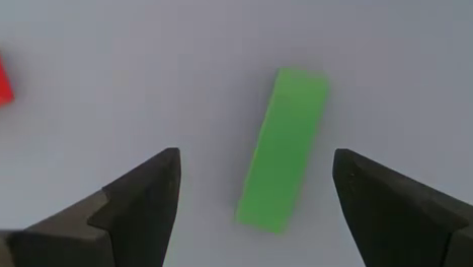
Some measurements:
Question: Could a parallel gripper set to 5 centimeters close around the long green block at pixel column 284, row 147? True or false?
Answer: True

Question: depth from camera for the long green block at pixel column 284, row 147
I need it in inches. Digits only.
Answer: 5.9

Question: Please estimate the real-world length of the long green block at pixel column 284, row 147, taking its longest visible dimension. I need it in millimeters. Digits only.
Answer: 76

